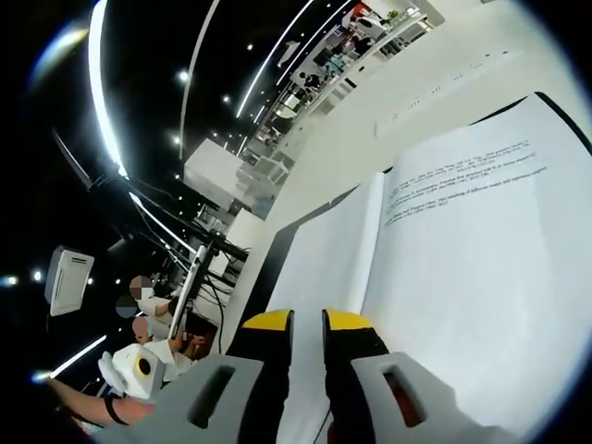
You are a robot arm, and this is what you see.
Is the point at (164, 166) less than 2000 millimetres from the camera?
Nope
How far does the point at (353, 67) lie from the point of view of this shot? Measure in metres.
1.574 metres
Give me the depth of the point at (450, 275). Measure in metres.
0.080 metres
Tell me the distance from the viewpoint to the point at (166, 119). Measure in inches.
98.3 inches
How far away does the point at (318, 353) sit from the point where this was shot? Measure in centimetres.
13.3 centimetres
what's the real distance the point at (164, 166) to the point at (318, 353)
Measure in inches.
183.6 inches
